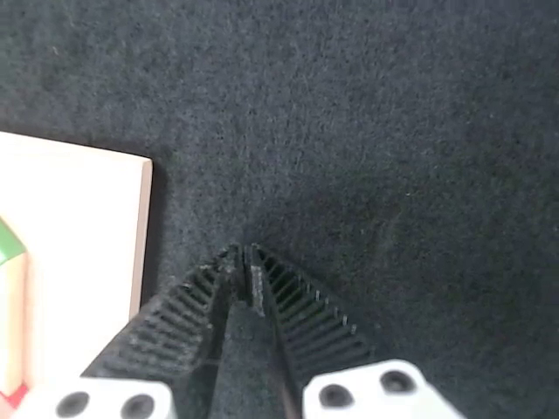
- the tray at (79, 227) → pixel (189, 37) length: 6.5 centimetres
- the tray at (79, 227) camera distance: 12.2 centimetres
- est. distance pixel (263, 159) to pixel (265, 258): 3.0 centimetres
- Euclidean distance pixel (459, 139) to pixel (512, 183): 2.1 centimetres
